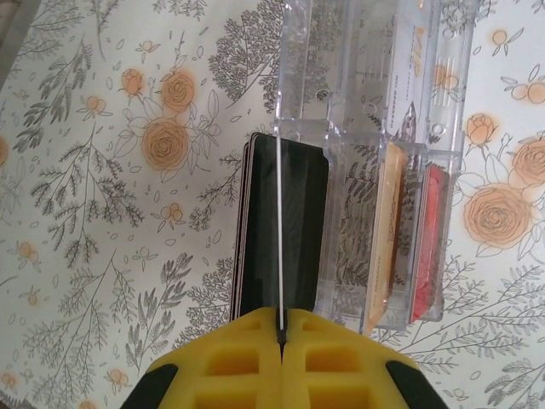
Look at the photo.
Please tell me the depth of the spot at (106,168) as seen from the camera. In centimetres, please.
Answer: 26.5 centimetres
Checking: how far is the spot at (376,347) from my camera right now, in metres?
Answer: 0.069 metres
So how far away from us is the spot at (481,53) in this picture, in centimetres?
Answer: 21.1 centimetres
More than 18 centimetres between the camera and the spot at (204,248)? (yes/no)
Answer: yes
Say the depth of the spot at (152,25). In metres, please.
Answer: 0.253 metres
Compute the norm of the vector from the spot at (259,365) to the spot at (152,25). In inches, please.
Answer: 10.6 inches
